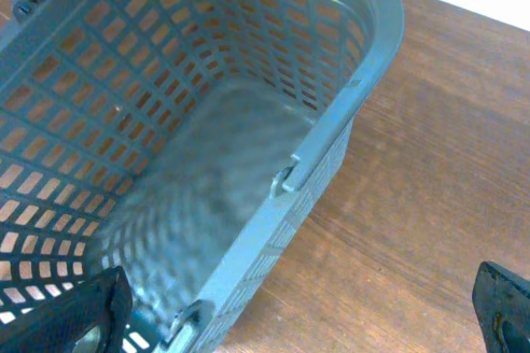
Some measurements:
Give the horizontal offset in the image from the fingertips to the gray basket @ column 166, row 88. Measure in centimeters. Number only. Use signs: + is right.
-18.3

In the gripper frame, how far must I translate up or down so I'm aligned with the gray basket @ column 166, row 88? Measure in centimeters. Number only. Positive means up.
-4.6

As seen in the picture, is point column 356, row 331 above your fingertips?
no

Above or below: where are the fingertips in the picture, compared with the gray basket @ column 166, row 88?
below

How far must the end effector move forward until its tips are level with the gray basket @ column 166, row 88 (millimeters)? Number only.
384

